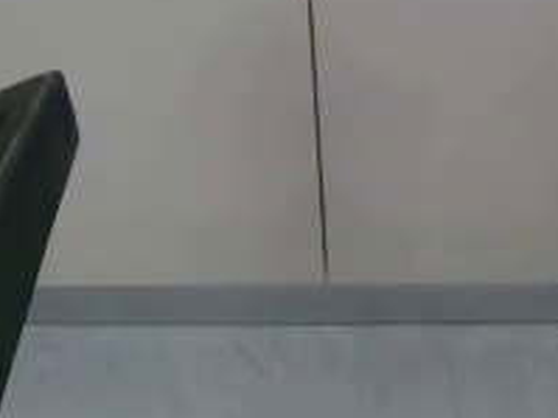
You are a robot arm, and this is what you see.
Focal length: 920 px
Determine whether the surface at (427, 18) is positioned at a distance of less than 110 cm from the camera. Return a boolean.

True

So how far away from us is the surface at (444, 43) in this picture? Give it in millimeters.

Approximately 719 mm.

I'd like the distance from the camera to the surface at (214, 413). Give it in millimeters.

Approximately 938 mm.

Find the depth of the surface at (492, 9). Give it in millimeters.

Approximately 697 mm.

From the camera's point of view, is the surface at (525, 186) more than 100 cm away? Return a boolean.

False

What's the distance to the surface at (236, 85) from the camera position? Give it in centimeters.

Approximately 75.7 cm.

